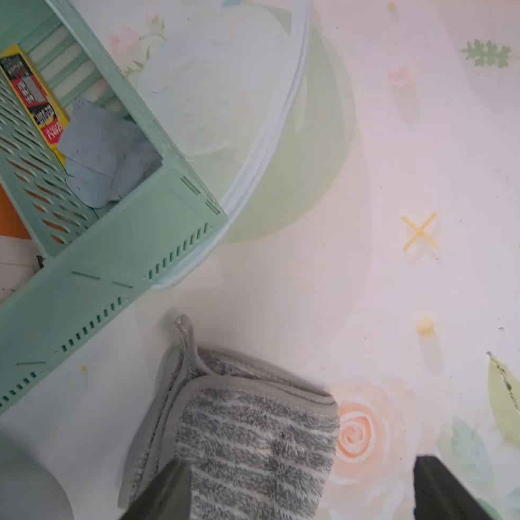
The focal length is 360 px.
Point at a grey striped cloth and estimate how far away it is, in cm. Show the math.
Position in the image: (256, 434)
Opposite edges: (142, 421), (324, 485)
Span in the image = √((324 - 142)² + (485 - 421)²) = 193 px
Actual span ≈ 13.1 cm
Distance from the camera = focal length × actual span / span in the image = 360 × 13.1 / 193 = 24.4 cm
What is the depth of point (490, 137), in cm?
25.5
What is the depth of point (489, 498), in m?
0.218
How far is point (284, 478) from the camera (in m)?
0.228
